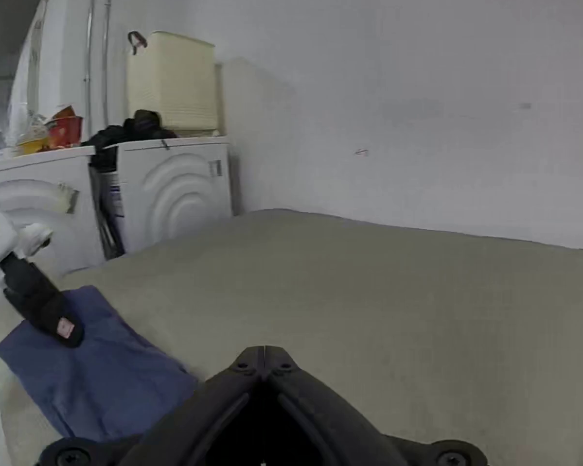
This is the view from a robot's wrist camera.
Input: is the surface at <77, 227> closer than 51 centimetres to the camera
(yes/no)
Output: no
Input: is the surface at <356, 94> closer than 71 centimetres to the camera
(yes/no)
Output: no
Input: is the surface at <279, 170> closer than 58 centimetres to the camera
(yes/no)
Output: no
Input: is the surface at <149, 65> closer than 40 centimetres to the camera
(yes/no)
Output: no
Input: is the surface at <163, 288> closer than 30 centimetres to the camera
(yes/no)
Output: no
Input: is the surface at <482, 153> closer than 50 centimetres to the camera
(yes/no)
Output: no
